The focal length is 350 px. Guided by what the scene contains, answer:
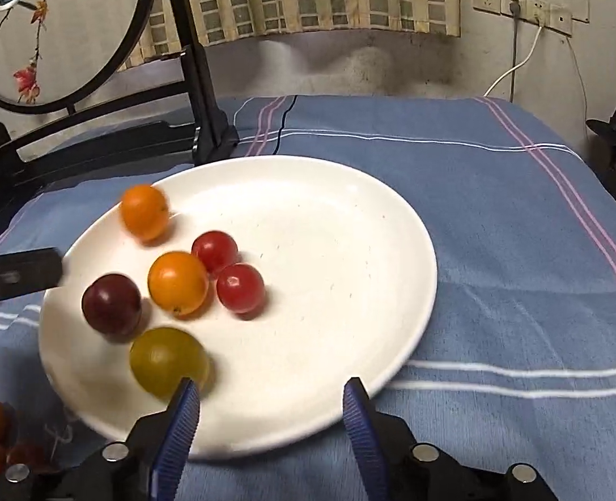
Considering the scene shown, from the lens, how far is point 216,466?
0.449 feet

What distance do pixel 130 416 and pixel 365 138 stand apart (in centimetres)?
37.7

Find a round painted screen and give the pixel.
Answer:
[55,8]

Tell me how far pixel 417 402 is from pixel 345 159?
0.269 metres

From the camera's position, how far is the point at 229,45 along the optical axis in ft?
2.910

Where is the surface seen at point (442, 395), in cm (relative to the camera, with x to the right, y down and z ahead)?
(7.1, 7.2, 15.8)

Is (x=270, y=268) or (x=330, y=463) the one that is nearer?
(x=330, y=463)

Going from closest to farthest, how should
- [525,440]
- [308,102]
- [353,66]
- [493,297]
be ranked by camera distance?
[525,440]
[493,297]
[308,102]
[353,66]

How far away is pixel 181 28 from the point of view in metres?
0.282

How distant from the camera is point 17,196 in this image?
15.64 inches

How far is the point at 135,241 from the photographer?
0.266 meters

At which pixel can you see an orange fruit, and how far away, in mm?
(178, 283), 188 mm

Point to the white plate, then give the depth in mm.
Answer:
(356, 229), 254 mm

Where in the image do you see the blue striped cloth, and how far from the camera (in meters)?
[526,263], 0.225 meters

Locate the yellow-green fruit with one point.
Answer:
[166, 360]

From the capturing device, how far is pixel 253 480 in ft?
0.432

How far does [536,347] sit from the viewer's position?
6.79 inches

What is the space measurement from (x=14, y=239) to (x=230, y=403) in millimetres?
378

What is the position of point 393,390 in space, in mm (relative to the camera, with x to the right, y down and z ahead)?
(45, 70, 165)

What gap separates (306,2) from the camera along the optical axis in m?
0.725

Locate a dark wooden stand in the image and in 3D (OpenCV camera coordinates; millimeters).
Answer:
(112, 139), at (-231, -143, 362)

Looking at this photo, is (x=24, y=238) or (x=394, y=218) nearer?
(x=394, y=218)

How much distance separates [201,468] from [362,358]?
0.096 metres
